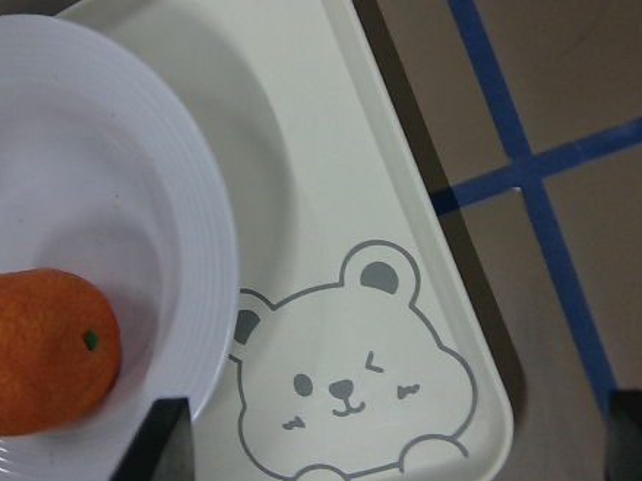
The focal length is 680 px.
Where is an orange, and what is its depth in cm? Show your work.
Location: (24, 350)
Edge pixels: (11, 274), (37, 430)
Size in the image = sqrt((37 - 11)^2 + (430 - 274)^2) = 158 px
Real size: about 6.7 cm
Depth = focal length * real size / size in the image = 680 * 6.7 / 158 = 28.8 cm
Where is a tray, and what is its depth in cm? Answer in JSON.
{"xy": [359, 401], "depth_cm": 30.1}
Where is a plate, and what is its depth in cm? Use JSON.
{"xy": [34, 148], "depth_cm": 33.8}
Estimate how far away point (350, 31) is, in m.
0.29
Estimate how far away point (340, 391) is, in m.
0.30
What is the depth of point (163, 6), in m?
0.32
